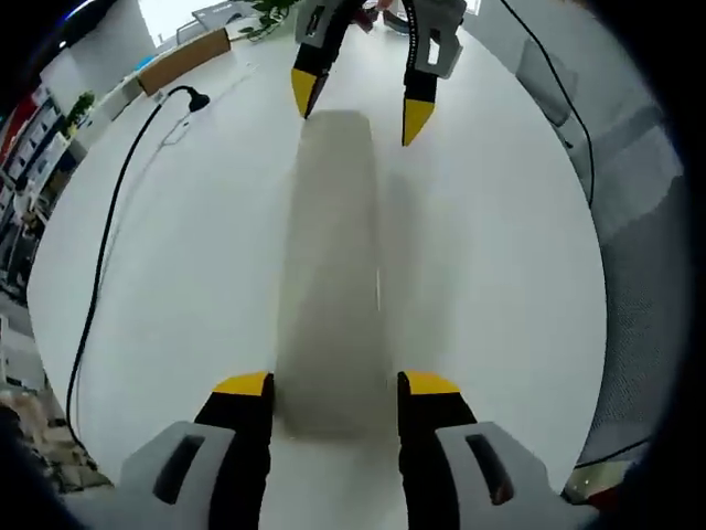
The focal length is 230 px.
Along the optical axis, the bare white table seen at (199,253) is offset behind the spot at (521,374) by 4.1cm.
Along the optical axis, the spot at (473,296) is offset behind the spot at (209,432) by 8.8cm.
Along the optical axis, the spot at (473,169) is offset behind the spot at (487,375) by 5.9cm.
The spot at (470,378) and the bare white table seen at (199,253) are 21.4cm apart.
